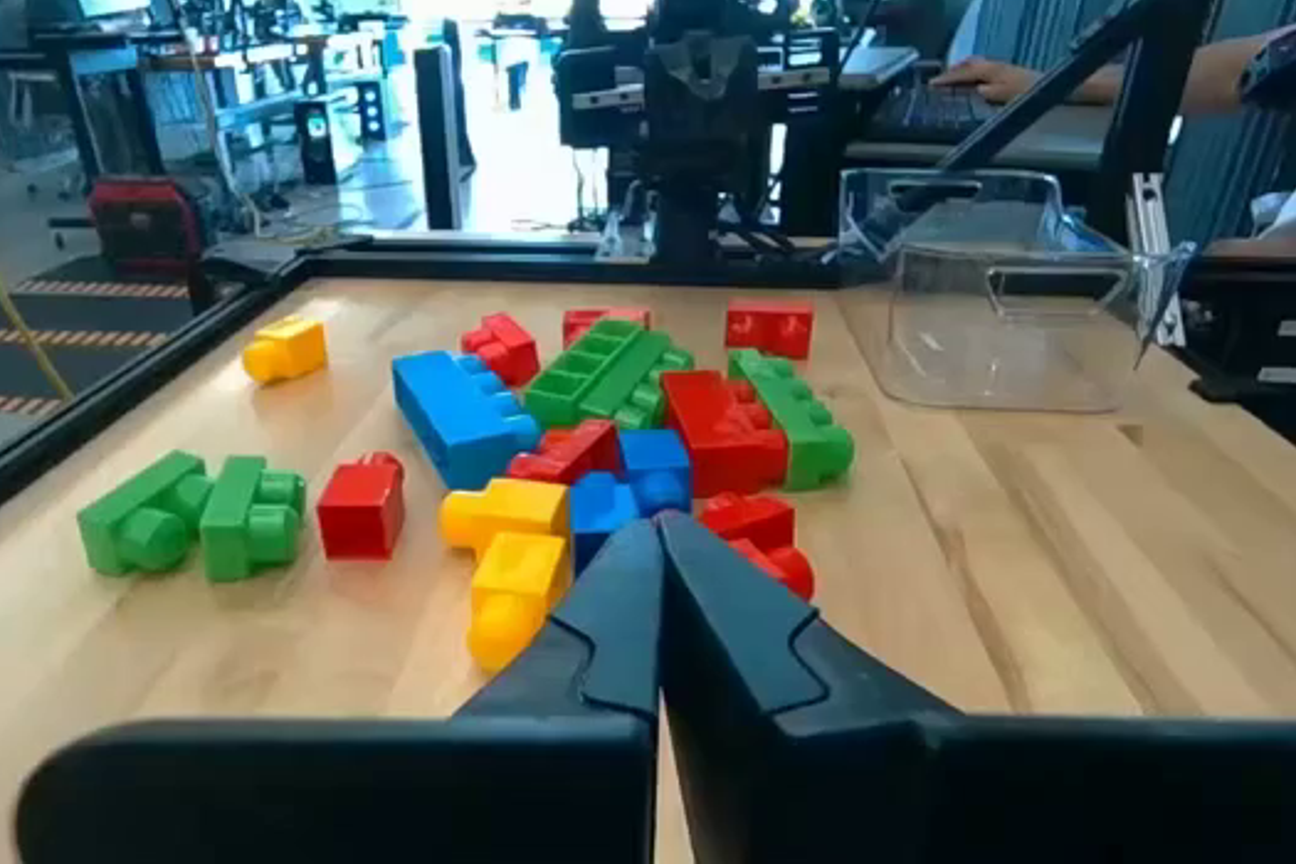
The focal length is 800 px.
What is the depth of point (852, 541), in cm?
39.2
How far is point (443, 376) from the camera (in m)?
0.498
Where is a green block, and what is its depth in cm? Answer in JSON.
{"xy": [820, 443], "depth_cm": 42.4}
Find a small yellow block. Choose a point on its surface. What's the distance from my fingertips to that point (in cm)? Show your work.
Where the fingertips would meet: pixel (651, 568), depth ≈ 11.0 cm
Small yellow block: pixel (287, 354), depth ≈ 56.5 cm
Ahead = object depth - fingertip depth = 56.5 - 11.0 = 45.5 cm
Right of the fingertips ≈ -21.5 cm
Down from the fingertips ≈ -7.2 cm
Straight-line distance = √(ahead² + right² + down²) = √(45.5² + (-21.5)² + (-7.2)²) = 50.8 cm
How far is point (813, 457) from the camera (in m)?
0.426
